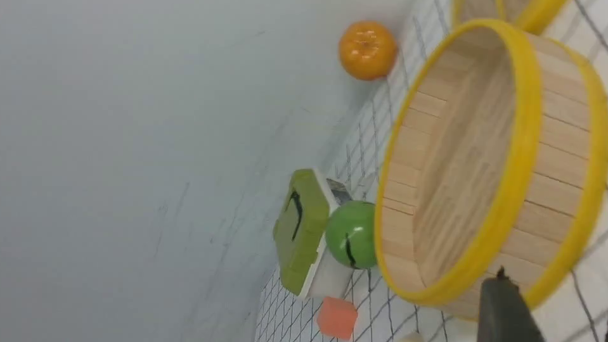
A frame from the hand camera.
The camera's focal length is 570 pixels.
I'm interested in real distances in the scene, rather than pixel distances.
Prompt: Could you work out the distance between the spot at pixel (x=28, y=27) and the spot at pixel (x=343, y=171)?
Response: approximately 0.474 metres

Prompt: As seen in the photo, which lies farther from the camera: the spot at pixel (x=28, y=27) or the spot at pixel (x=368, y=252)?
Response: the spot at pixel (x=28, y=27)

Prompt: What's the range from the camera to the spot at pixel (x=170, y=237)?
Response: approximately 1.083 metres

Prompt: what is distance of the spot at pixel (x=17, y=167) to the camera
Response: approximately 0.961 metres

Prompt: What's the depth of the spot at pixel (x=260, y=165) in this frame?
Response: approximately 0.970 metres

